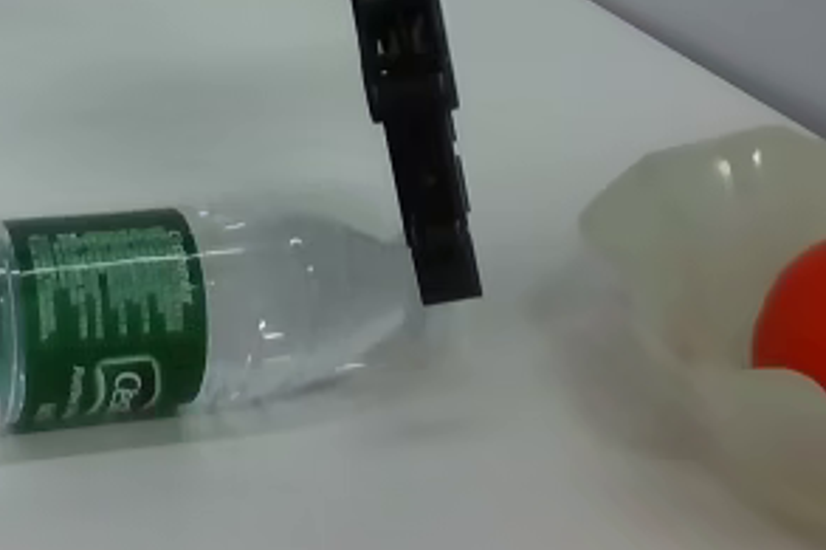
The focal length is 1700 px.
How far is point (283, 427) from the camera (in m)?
0.52
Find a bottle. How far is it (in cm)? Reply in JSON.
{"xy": [40, 322], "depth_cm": 48.0}
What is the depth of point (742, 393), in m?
0.47
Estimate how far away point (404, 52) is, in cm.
45.0
